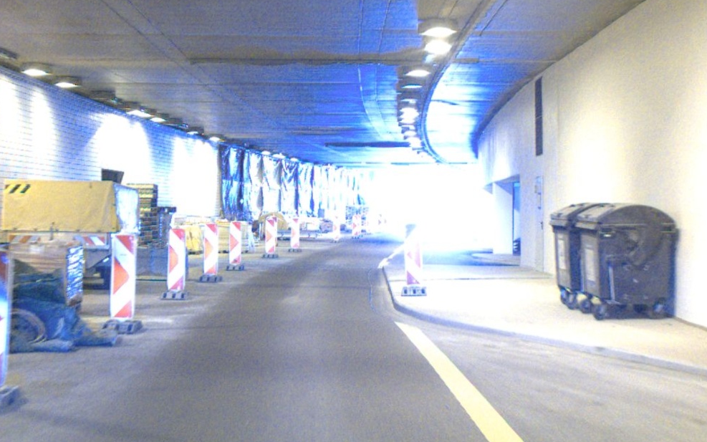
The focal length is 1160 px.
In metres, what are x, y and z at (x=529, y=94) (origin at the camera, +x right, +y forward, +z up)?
(4.22, 28.05, 2.90)

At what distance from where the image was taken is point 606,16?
60.3 feet

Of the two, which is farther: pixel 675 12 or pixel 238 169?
pixel 238 169

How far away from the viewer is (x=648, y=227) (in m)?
15.3

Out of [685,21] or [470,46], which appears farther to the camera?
[470,46]

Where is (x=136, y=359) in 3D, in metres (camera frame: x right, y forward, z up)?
(-2.23, 11.83, -1.36)

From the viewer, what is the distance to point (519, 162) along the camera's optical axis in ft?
99.1

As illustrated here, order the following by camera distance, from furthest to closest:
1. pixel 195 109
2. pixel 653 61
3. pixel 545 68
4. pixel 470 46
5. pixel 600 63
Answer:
pixel 195 109 > pixel 545 68 > pixel 470 46 > pixel 600 63 > pixel 653 61

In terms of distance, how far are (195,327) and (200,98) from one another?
17.9m

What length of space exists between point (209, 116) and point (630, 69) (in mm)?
22643

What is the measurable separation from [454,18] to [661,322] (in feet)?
20.1

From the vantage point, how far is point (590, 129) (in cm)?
2099

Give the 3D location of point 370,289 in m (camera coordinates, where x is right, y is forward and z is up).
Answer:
(0.33, 22.89, -1.28)

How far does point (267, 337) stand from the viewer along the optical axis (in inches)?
552

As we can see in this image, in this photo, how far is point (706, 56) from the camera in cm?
1440

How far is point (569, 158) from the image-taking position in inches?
905

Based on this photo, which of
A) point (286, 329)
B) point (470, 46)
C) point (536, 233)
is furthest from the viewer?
point (536, 233)

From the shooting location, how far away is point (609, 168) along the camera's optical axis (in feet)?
64.0

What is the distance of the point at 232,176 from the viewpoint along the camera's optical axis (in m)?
55.4

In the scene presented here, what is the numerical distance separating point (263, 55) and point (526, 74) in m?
6.43

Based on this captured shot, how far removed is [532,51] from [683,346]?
34.7 ft

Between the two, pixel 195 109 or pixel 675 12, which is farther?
pixel 195 109

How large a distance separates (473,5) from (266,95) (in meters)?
14.5
